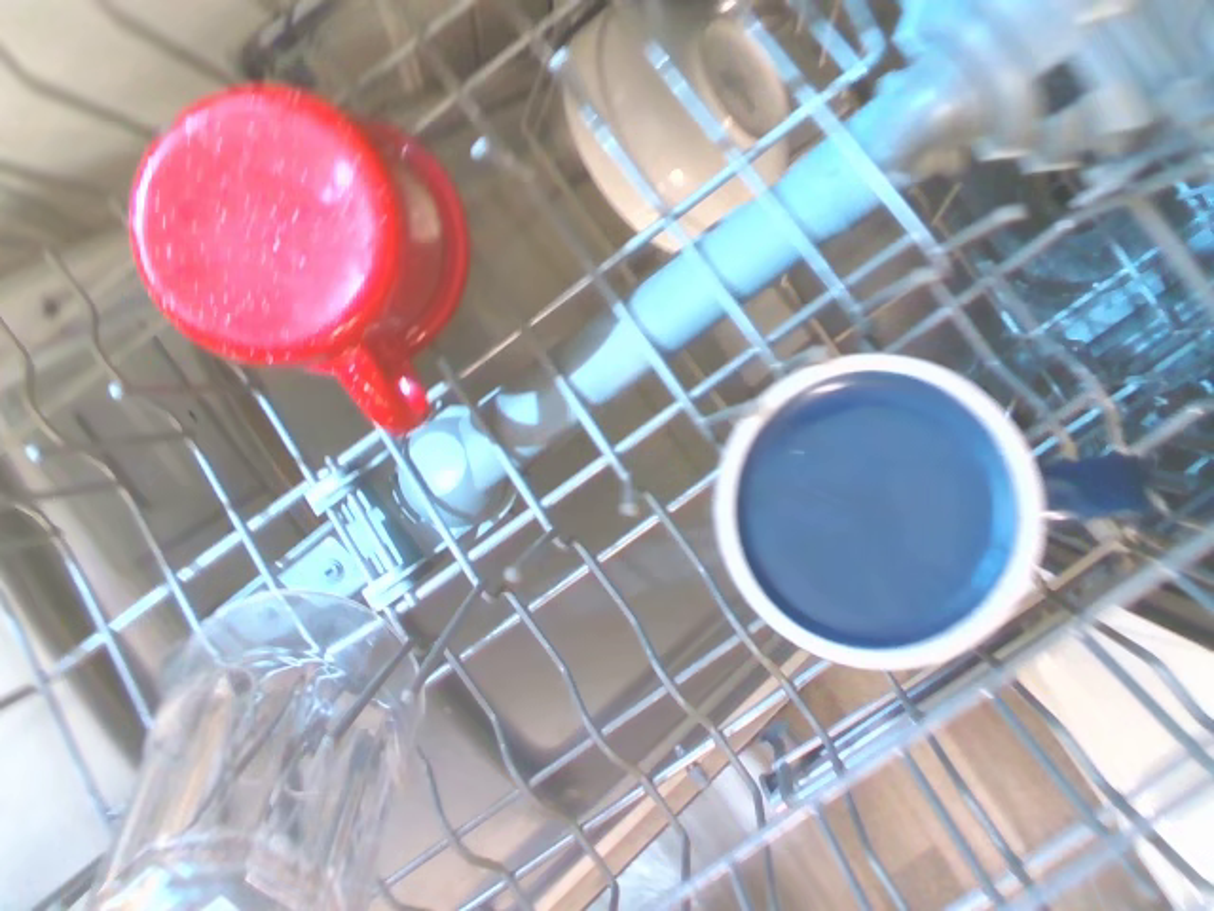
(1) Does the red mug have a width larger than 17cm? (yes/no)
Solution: no
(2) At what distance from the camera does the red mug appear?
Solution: 32.5cm
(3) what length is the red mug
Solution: 10.7cm
